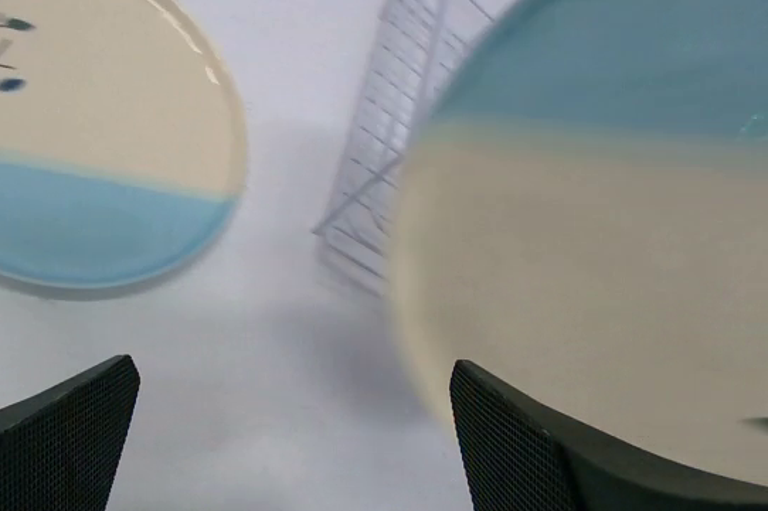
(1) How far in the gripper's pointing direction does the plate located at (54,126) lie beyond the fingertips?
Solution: roughly 17.5 cm
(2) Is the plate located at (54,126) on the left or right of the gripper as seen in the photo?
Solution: left
